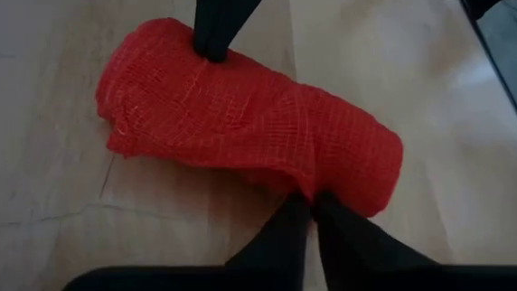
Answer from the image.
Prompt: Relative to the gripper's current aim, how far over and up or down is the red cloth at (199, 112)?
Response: Left by 3.8 centimeters; up by 3.6 centimeters.

